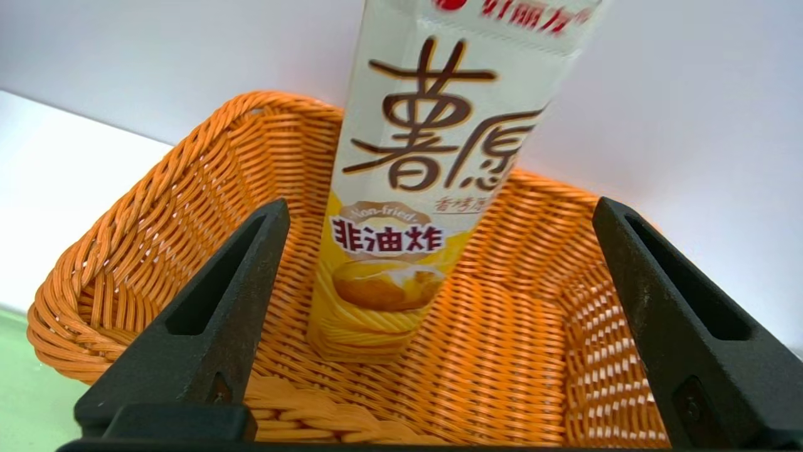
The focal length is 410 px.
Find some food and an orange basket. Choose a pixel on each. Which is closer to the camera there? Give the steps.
Food: pixel (464, 60), depth: about 9.8 cm
Orange basket: pixel (517, 372), depth: about 26.0 cm
Depths: 9.8 < 26.0
Answer: food
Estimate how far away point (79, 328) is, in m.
0.148
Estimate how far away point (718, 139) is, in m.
0.231
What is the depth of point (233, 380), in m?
0.082
